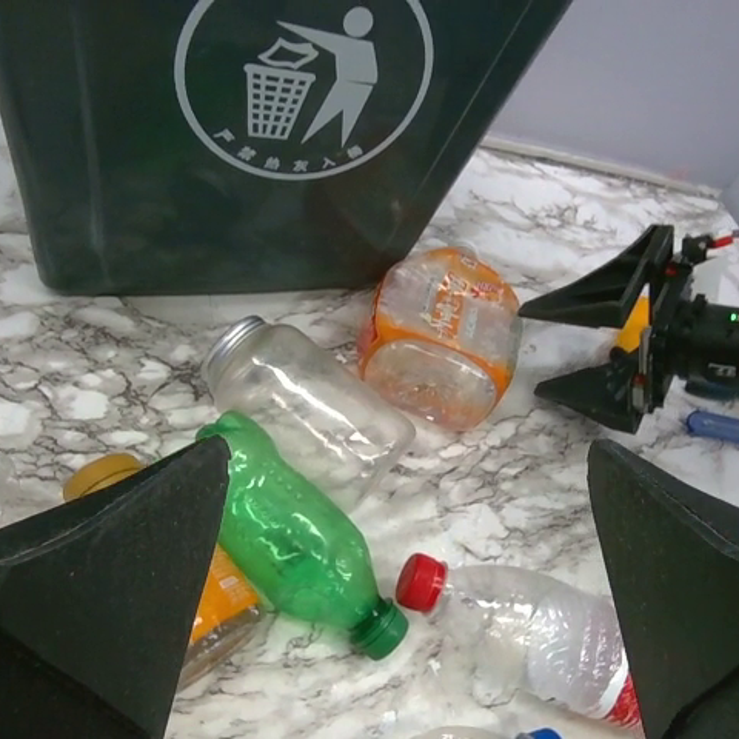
Tell the distance of the fingers tips to the green bottle at (284,539). [centimetres]
=> 19.2
